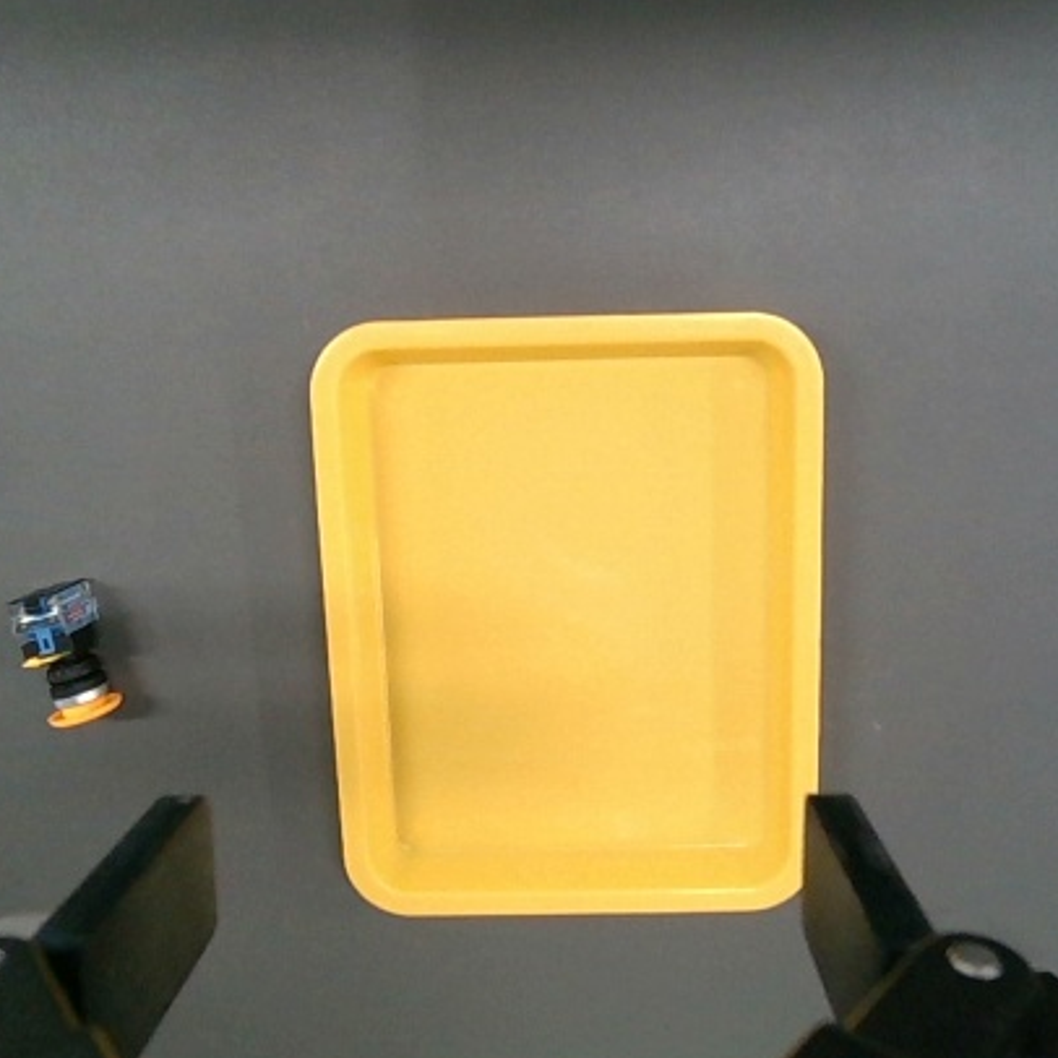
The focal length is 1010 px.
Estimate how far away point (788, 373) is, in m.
0.53
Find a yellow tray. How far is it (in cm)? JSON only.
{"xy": [574, 525], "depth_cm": 56.4}
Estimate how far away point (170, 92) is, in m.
0.54
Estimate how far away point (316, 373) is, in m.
0.53
